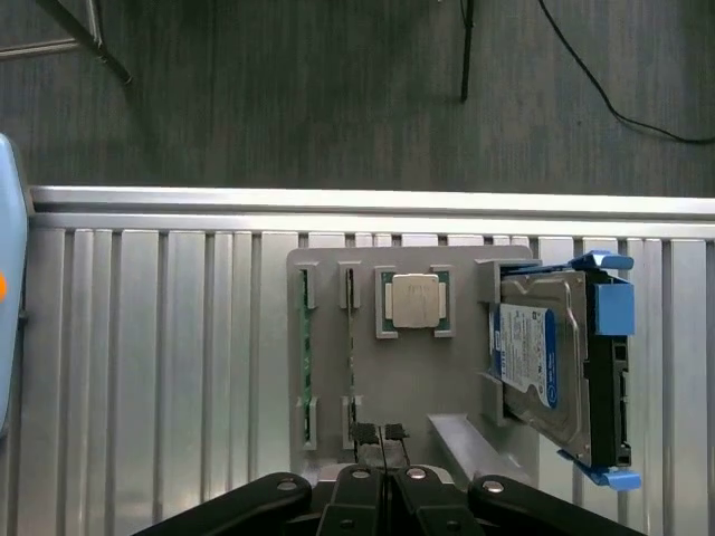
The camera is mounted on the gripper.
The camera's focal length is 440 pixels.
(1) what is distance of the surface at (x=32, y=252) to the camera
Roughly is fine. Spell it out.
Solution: thirty-seven centimetres
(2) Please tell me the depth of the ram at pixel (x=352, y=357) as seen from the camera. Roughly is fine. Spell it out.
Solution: thirty-six centimetres
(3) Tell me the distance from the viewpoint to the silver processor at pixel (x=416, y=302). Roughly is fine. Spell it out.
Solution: thirty-six centimetres
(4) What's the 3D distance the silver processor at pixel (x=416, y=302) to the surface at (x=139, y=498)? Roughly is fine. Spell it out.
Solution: twenty-eight centimetres
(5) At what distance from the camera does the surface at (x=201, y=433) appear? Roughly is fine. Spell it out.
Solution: thirty-seven centimetres
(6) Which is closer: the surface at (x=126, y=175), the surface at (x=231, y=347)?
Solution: the surface at (x=231, y=347)
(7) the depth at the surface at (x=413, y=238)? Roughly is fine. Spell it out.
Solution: thirty-eight centimetres
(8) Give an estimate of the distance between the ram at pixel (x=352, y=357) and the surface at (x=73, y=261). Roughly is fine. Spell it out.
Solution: twenty-five centimetres
